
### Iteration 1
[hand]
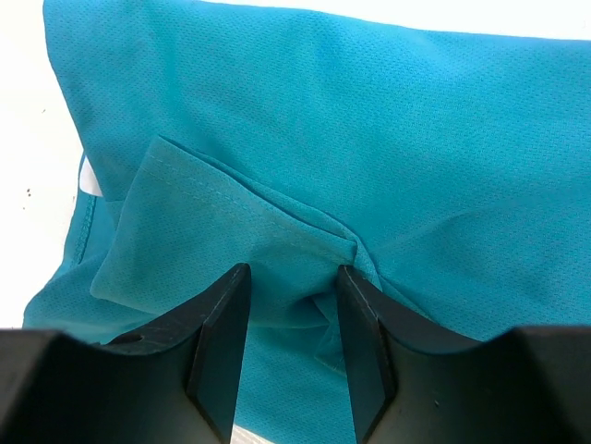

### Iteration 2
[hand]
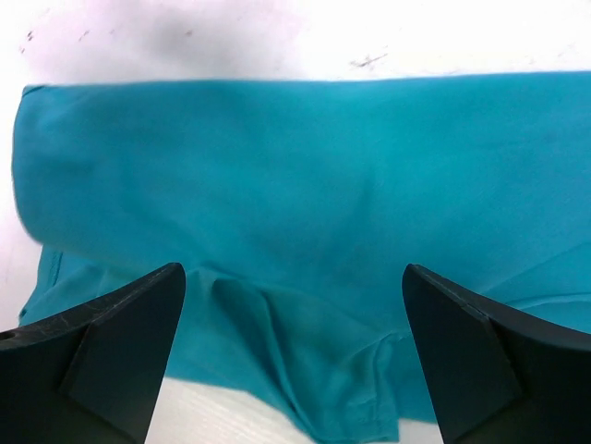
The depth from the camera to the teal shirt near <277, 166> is 0.194 m.
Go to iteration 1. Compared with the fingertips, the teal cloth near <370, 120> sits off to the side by 0.031 m to the right.
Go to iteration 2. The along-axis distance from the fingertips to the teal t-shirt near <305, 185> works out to 0.056 m.
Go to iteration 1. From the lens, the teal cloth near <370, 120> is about 0.135 m away.
